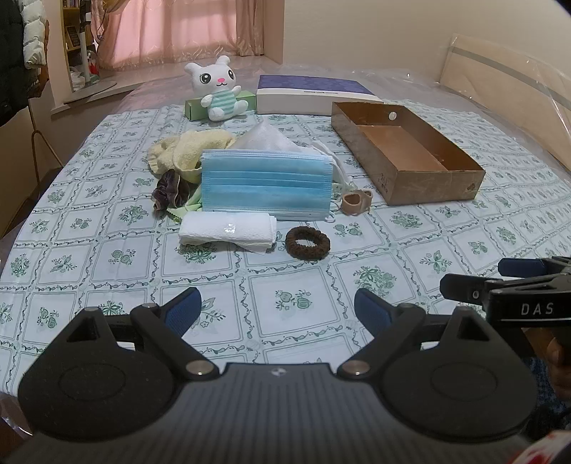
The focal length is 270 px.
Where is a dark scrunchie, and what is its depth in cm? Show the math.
Position in the image: (302, 252)
Opposite edges: (285, 239), (330, 248)
Apparent size = sqrt((330 - 285)^2 + (248 - 239)^2) = 46 px
Real size: about 5.5 cm
Depth = focal length * real size / apparent size = 270 * 5.5 / 46 = 32.3 cm
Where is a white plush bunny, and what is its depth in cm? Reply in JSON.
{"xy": [213, 81], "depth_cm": 57.5}
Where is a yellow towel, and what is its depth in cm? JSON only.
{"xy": [177, 152], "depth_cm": 35.2}
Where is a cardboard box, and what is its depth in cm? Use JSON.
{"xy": [441, 173], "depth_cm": 36.7}
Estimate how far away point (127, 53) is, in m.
1.566
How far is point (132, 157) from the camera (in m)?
0.490
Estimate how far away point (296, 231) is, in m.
0.334
